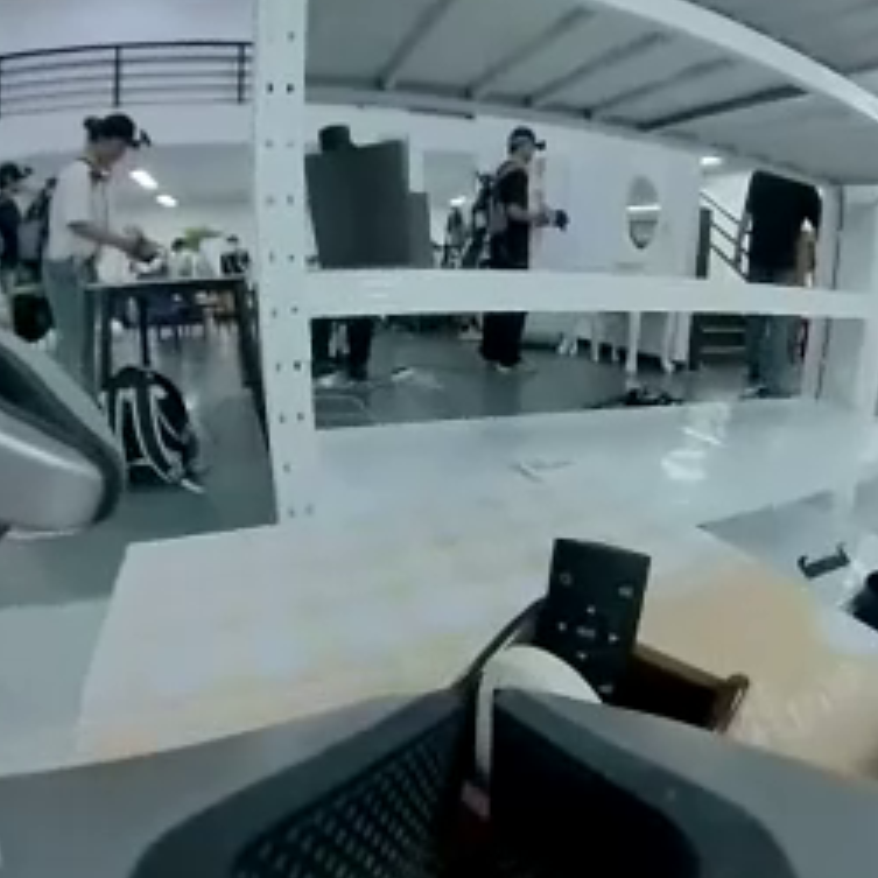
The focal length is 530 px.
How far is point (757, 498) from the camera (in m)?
0.959
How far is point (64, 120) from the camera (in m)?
4.362
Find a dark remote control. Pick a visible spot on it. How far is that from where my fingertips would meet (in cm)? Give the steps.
Where the fingertips would meet: at (451, 680), depth ≈ 10.7 cm
Dark remote control: at (599, 585), depth ≈ 22.2 cm
Forward = object depth - fingertip depth = 22.2 - 10.7 = 11.5 cm
Right of the fingertips ≈ 5.7 cm
Down from the fingertips ≈ 1.4 cm
Straight-line distance = √(forward² + right² + down²) = √(11.5² + 5.7² + 1.4²) = 12.9 cm
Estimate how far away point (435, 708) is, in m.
0.100
